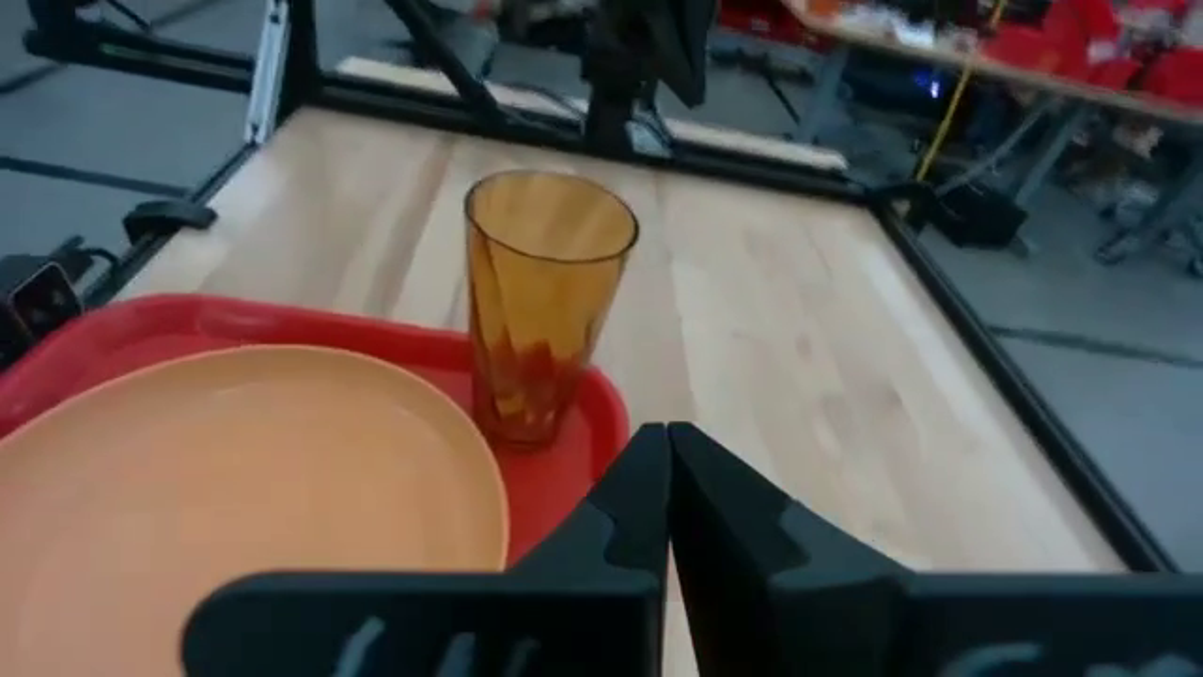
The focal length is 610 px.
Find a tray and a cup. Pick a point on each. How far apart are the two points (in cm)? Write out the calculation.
Tray: pixel (147, 330), depth ≈ 38.0 cm
Cup: pixel (553, 226), depth ≈ 33.6 cm
Offset in the image plane ≈ 26.8 cm
Depth offset = 38.0 - 33.6 = 4.4 cm
Straight-line distance = √(offset in the image plane² + depth offset²) = √(26.8² + 4.4²) = 27.2 cm
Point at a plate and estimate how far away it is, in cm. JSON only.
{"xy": [265, 457], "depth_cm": 33.1}
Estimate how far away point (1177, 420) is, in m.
2.015
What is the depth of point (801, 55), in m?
3.781
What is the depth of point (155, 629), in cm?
25.9
